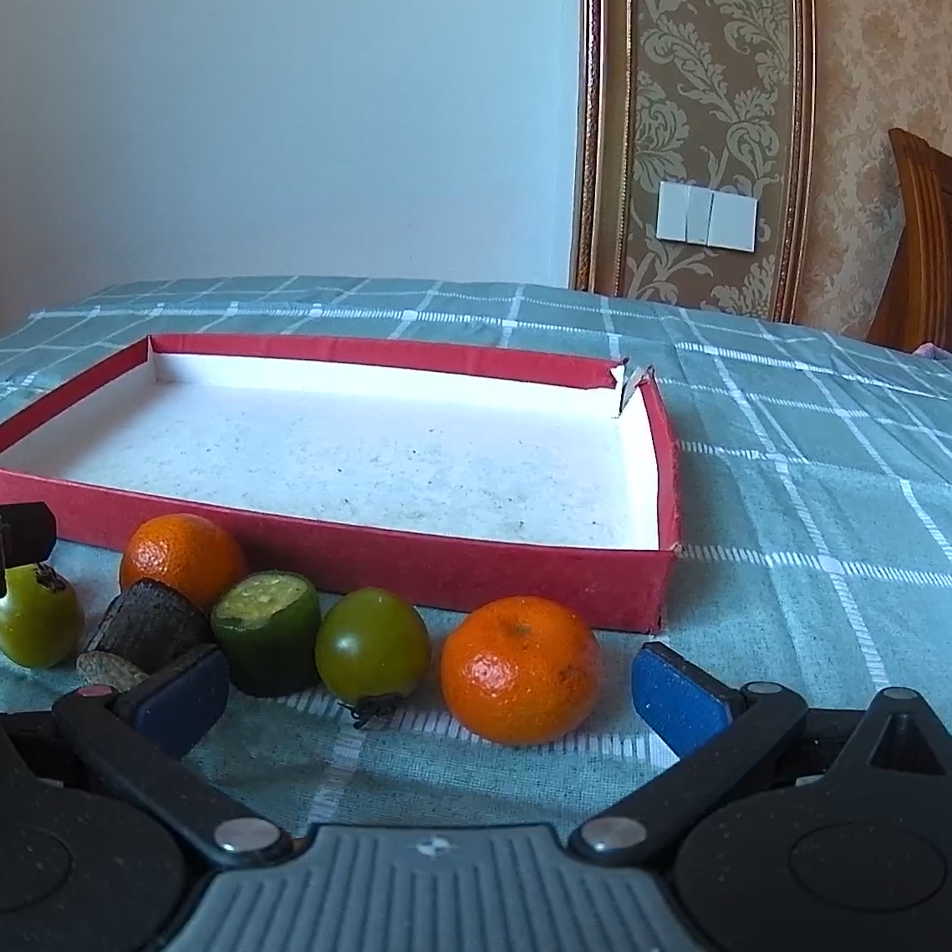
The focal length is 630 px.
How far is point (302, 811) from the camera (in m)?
0.15
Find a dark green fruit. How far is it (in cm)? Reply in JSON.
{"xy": [268, 621], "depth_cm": 16.7}
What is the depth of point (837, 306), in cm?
93.6
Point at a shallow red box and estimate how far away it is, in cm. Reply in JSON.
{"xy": [459, 477], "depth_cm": 29.5}
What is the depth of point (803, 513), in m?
0.28
